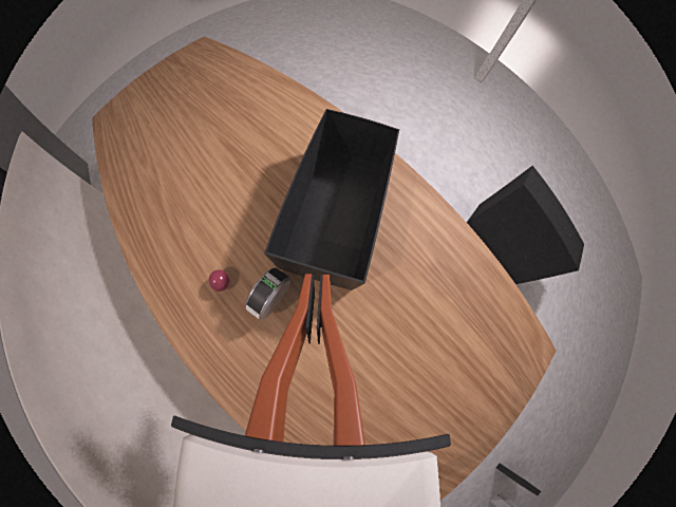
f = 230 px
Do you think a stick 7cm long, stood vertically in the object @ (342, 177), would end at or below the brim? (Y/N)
Y
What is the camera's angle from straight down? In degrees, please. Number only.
14
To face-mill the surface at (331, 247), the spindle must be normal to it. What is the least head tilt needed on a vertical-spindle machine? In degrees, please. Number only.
0
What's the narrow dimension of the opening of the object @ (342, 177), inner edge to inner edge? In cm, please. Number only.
13
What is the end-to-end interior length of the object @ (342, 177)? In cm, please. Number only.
28
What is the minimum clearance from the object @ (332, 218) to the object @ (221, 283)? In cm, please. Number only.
9
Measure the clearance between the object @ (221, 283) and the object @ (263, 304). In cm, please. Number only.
6
